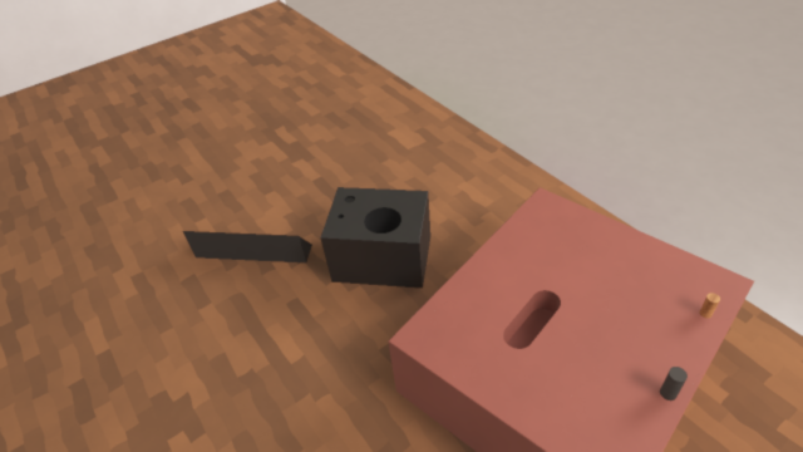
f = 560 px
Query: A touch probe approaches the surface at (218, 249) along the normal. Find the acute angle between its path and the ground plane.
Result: 0 degrees
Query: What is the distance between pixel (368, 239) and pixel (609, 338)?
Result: 8.8 inches
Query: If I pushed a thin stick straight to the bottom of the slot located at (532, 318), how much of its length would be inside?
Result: 1.0 inches
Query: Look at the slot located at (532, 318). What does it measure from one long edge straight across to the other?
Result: 0.9 inches
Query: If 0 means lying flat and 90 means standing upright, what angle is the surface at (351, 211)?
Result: 0 degrees
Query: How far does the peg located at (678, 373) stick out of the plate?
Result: 1.0 inches
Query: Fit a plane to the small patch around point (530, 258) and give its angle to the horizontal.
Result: 0 degrees
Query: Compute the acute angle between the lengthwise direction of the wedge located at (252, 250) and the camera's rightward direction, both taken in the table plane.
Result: 7 degrees
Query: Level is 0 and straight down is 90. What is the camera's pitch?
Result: 45 degrees
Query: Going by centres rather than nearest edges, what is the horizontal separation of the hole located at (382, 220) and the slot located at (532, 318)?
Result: 6.9 inches
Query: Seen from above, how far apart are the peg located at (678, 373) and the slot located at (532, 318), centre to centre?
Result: 4.1 inches
